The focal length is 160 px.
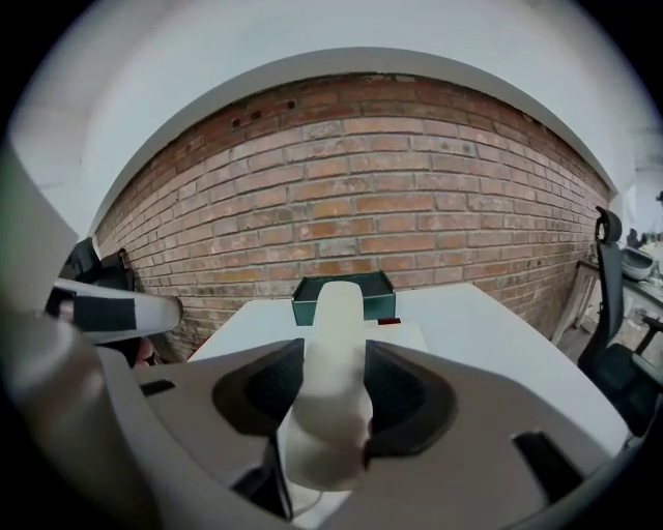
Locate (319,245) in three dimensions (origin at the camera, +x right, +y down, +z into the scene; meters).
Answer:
(-0.042, -0.056, 0.464)

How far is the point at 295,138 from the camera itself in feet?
1.243

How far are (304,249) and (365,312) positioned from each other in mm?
256

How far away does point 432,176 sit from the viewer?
1.245 feet

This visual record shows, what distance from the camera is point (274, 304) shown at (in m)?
0.497

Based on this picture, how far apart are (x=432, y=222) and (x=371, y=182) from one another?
21.7 centimetres

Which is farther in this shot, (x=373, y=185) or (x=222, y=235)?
(x=222, y=235)

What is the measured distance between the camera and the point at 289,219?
450mm

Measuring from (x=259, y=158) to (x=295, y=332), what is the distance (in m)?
0.513

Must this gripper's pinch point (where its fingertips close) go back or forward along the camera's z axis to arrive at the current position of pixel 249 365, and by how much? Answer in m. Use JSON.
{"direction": "back", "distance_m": 0.051}

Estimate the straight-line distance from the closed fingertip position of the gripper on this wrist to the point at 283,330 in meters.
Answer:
0.311

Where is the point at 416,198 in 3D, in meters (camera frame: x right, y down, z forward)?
(0.241, -0.192, 0.402)

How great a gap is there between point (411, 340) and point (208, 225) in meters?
0.683

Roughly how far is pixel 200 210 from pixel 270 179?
314mm

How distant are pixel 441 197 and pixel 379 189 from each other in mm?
195

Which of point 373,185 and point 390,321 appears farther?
point 373,185

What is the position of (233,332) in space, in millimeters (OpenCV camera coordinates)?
(-272, 186, 363)

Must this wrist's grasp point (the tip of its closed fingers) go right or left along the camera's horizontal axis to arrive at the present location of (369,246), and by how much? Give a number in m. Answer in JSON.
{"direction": "right", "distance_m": 0.112}

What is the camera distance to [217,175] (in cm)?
42.2

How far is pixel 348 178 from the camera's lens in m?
0.404

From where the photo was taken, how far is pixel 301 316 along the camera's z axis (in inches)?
14.35

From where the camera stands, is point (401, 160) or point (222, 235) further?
point (222, 235)

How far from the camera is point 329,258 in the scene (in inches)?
18.72

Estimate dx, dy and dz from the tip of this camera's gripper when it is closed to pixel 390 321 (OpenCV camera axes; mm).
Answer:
(103, 44, 143)

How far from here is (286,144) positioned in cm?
38.6
